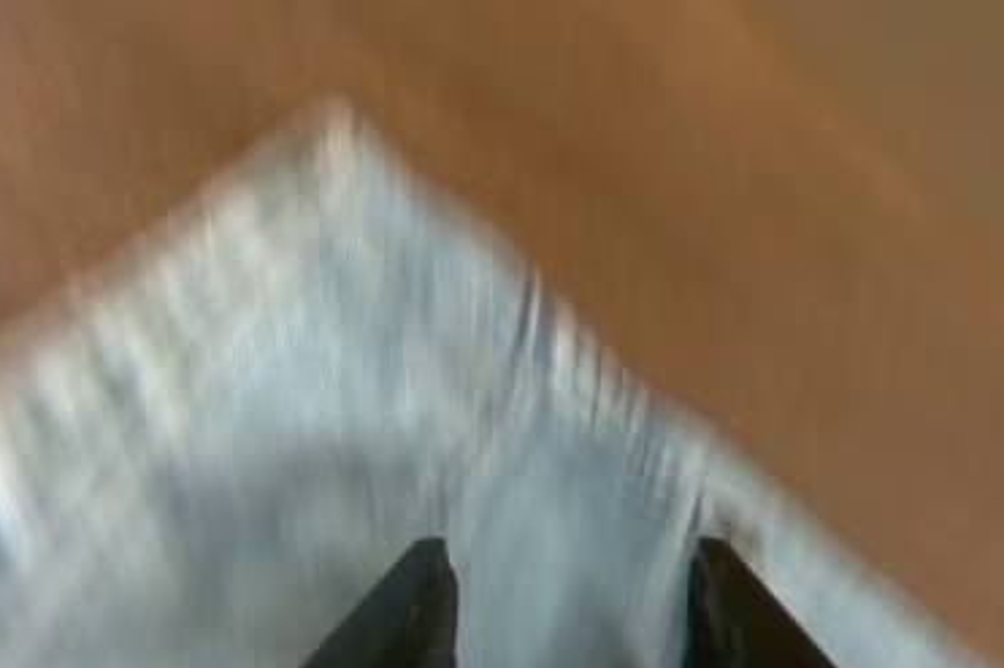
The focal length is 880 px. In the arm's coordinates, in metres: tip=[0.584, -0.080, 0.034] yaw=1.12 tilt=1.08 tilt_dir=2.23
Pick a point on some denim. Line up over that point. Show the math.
Denim: pixel (71, 555)
Going straight down, the gripper lands at: (373, 609)
Offset right in the image ≈ -0.041 m
Offset up in the image ≈ 0.004 m
Image right, in the arm's axes = (cos(yaw), sin(yaw)) = (cos(1.12), sin(1.12)) = (0.436, 0.900)
Image up, in the arm's axes = (-sin(yaw), cos(yaw)) = (-0.900, 0.436)
Move = offset right · image right + offset up · image up = -0.041 · (0.436, 0.900) + 0.004 · (-0.900, 0.436) = (-0.021, -0.035) m
Goal = tip + move = (0.584, -0.080) + (-0.021, -0.035) = (0.563, -0.115) m
Distance to move = √((-0.021)² + (-0.035)²) = 0.041 m
Lined up before the move (within 0.02 m)? 0.041 ≥ 0.02, so no
